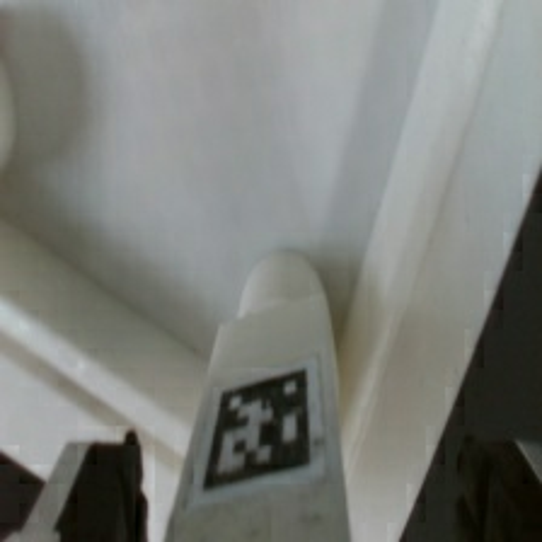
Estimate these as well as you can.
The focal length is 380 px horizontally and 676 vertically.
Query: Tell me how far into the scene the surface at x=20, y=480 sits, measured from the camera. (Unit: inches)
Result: 6.2
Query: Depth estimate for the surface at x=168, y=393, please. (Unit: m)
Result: 0.125
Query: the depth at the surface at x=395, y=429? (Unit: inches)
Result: 4.5
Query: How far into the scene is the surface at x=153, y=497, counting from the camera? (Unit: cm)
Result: 12.8
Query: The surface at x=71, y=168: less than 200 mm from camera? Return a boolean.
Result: True
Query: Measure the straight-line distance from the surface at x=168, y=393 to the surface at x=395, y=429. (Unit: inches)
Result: 2.8
